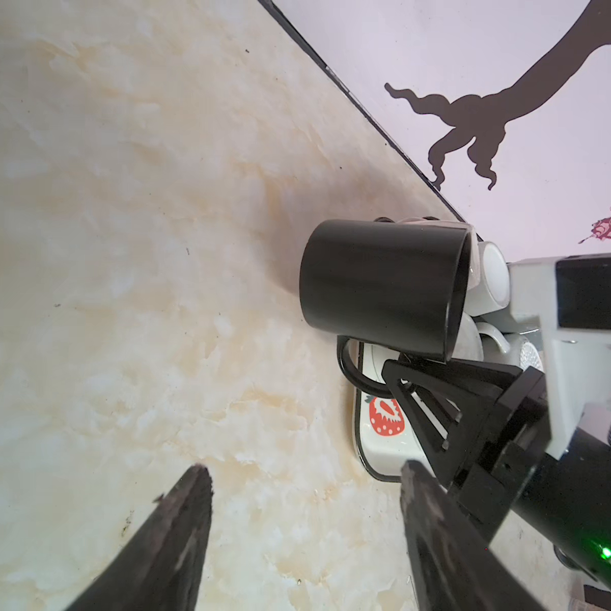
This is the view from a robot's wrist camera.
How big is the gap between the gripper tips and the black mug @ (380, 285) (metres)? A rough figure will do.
0.15 m.
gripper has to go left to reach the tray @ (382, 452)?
No.
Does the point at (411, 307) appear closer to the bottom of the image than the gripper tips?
No.
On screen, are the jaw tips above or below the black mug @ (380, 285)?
Below.
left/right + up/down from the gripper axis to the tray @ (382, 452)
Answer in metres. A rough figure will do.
0.08 m right; 0.20 m down.
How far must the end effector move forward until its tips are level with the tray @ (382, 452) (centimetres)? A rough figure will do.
18 cm.
